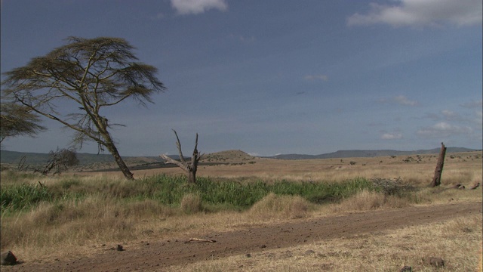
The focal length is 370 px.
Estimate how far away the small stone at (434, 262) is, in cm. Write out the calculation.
Endpoints: (421, 260), (445, 263)
True size ≈ 36.4 cm
Size in the image = √((445 − 421)² + (263 − 260)²) = 24 px
Depth = focal length × true size / size in the image = 370 × 36.4 / 24 = 561.2 cm
